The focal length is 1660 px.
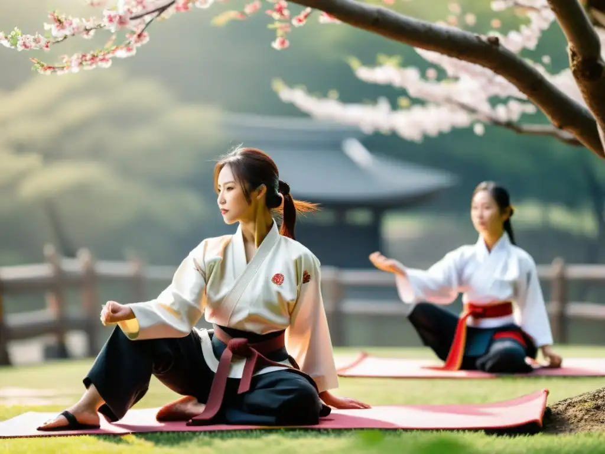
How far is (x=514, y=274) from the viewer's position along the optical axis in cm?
1065

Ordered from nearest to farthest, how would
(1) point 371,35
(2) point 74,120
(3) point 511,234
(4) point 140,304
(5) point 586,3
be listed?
(4) point 140,304 < (5) point 586,3 < (3) point 511,234 < (2) point 74,120 < (1) point 371,35

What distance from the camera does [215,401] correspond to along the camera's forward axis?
6.35m

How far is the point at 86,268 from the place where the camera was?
64.8 ft

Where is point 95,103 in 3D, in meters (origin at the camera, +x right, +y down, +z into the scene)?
(-4.16, -2.48, 33.37)

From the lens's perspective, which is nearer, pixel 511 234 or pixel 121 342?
pixel 121 342

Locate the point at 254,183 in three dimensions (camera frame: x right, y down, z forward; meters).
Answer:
(-0.19, -0.17, 6.66)

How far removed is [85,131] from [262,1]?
6861mm

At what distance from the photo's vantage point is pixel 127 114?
34.9 m

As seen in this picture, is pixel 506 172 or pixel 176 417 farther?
pixel 506 172

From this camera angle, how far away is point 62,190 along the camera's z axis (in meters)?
34.1

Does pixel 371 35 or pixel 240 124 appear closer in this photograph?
pixel 240 124

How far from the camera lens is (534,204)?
40.0 m

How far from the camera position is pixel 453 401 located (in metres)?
8.55

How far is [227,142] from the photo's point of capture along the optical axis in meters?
35.5

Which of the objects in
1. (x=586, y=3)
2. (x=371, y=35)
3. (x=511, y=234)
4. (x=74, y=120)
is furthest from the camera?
(x=371, y=35)

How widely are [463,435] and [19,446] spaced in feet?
5.08

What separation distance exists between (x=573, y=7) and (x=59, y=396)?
568 centimetres

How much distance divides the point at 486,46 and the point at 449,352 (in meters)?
5.12

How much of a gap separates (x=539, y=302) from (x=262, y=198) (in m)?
4.37

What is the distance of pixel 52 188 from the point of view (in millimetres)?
33062

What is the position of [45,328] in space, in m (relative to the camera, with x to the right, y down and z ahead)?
(-2.81, 1.11, 18.16)

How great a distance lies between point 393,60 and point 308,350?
8.21m
